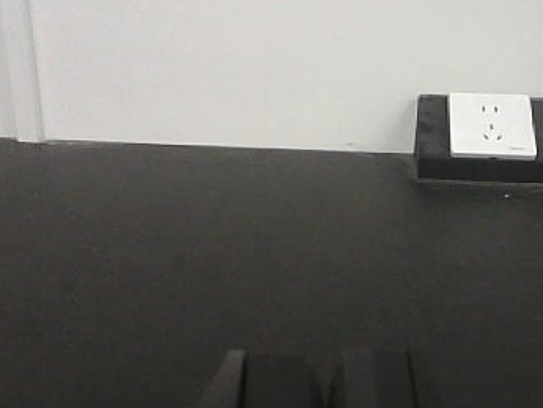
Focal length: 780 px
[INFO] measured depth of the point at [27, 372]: 45.5 cm
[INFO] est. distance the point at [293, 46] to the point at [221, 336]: 42.1 cm
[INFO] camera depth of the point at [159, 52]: 84.2 cm
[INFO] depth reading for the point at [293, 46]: 82.4 cm
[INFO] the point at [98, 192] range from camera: 73.2 cm
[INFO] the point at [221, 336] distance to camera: 49.0 cm
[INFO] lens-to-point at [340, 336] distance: 48.8 cm
